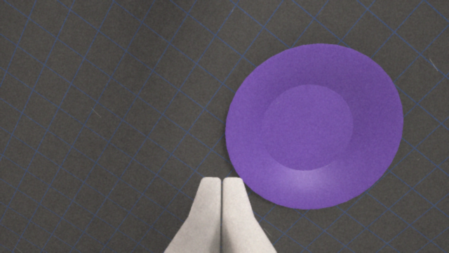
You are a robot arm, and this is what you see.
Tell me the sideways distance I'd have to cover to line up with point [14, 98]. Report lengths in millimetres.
201 mm left

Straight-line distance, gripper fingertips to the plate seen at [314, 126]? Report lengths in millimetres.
132 mm

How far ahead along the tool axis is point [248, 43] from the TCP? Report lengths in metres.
0.113 m

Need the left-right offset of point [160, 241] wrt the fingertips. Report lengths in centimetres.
6.9 cm left

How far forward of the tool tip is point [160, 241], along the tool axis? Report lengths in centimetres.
12.3 cm

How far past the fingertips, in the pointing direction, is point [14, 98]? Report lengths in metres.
0.132 m

